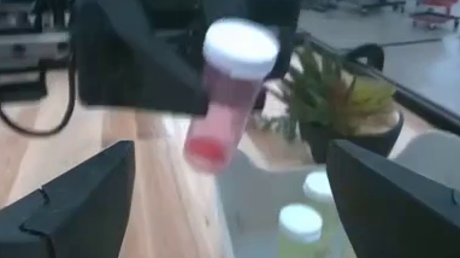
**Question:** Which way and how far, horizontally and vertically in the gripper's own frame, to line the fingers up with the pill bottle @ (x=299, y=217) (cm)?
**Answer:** Right: 5.5 cm, down: 11.1 cm

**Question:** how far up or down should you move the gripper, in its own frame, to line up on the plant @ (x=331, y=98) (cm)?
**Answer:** Down: 8.2 cm

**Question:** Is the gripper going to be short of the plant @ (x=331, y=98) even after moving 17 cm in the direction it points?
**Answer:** Yes

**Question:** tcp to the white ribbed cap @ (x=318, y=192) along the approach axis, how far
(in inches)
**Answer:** 5.5 in

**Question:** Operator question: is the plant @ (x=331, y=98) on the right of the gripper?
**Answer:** Yes

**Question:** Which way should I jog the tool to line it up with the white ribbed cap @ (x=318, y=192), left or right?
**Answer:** Right

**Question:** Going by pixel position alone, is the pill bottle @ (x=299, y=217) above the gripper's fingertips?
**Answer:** No

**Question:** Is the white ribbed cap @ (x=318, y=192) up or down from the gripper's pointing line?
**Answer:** Down

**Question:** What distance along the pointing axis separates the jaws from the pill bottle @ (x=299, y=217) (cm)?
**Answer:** 11.1 cm

